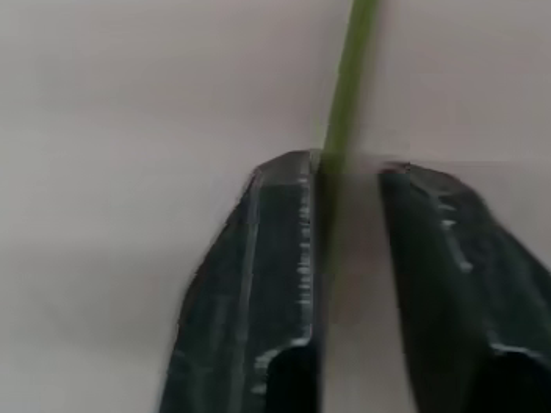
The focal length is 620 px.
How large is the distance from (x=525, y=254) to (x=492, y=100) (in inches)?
1.62

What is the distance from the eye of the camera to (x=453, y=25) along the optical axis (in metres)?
0.103

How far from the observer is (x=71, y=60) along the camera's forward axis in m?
0.111

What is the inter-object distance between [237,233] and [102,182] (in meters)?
0.046

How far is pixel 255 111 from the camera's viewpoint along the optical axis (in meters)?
0.106

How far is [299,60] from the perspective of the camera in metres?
0.106

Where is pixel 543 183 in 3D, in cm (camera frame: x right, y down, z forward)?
(4.5, -0.4, 10.1)

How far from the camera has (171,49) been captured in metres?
0.109

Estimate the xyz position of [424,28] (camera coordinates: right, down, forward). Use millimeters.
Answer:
(26, -31, 104)

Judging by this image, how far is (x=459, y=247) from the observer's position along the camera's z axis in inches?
2.73

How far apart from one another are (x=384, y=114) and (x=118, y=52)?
0.049 metres

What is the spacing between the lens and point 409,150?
0.104 meters

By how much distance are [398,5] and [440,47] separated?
0.010 meters

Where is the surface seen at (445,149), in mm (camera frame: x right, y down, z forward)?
(29, -10, 103)

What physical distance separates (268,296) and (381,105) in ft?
0.170

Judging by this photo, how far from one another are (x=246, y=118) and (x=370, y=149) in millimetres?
22

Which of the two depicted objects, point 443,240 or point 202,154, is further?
point 202,154

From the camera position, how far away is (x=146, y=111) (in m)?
0.109

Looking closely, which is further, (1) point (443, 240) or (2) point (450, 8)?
(2) point (450, 8)

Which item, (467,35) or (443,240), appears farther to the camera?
(467,35)

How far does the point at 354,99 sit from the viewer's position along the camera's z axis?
4.14 inches
